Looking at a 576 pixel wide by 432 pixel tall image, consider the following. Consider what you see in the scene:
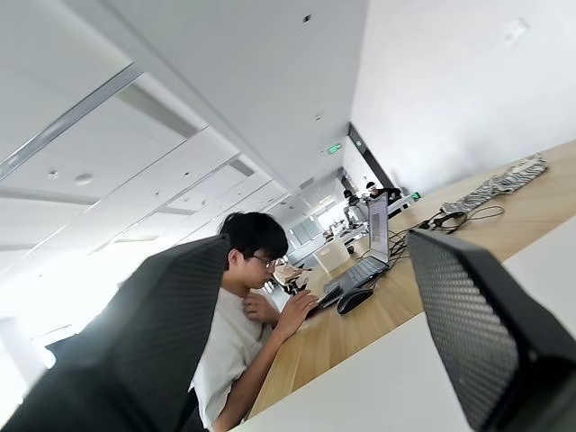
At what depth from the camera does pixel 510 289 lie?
5.7 cm

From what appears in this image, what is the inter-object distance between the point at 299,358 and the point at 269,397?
0.349 ft

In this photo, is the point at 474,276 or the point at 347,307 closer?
the point at 474,276

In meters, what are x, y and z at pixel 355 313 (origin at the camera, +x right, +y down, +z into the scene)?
(0.140, 0.207, 0.678)

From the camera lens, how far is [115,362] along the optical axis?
0.05 m

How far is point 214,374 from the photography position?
687 millimetres

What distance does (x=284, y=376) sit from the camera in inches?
23.30

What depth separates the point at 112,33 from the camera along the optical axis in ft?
4.12

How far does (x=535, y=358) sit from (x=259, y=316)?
2.796 feet

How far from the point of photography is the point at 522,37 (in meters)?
1.03

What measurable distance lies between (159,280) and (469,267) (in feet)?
0.24

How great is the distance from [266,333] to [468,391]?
2.777ft

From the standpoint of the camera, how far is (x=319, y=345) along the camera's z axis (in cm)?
63.3

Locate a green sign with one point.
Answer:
[333, 148]

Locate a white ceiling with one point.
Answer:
(180, 81)

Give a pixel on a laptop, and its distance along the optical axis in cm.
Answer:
[375, 238], 99.9 cm

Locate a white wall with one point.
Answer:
[469,72]

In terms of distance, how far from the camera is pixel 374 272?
2.780ft

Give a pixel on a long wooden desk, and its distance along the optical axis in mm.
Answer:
[469,226], 732 mm

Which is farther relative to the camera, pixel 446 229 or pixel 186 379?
pixel 446 229

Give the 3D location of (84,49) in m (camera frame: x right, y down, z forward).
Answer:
(-1.049, -0.886, 1.317)

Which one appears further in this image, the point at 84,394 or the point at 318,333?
the point at 318,333
